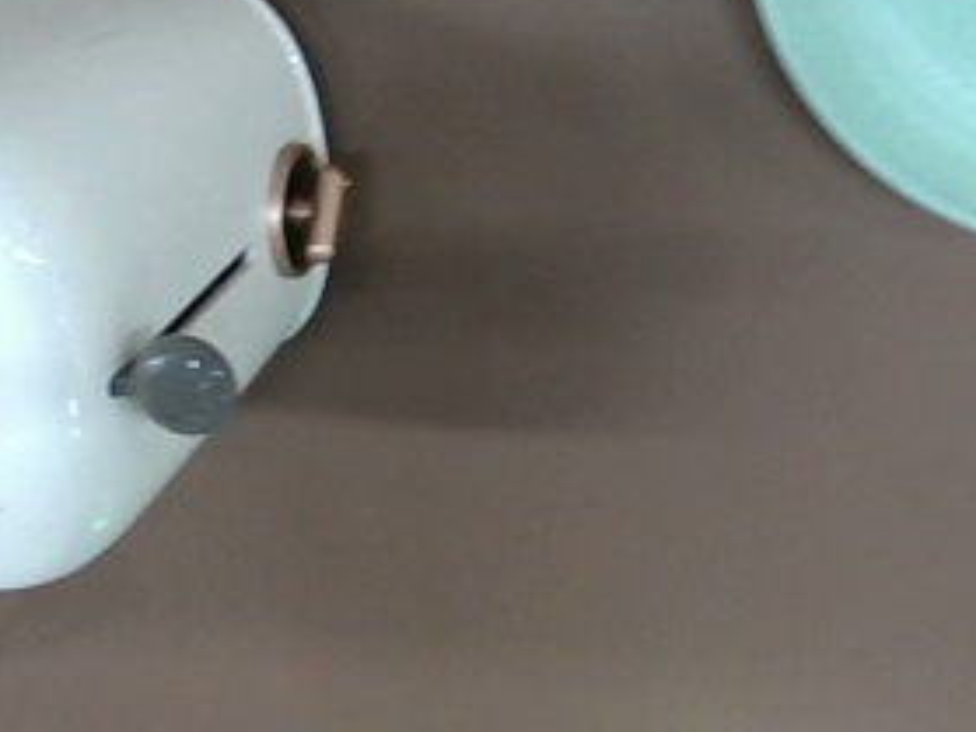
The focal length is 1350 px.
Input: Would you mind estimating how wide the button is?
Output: Roughly 2.4 centimeters.
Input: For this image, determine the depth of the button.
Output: Roughly 30.1 centimeters.
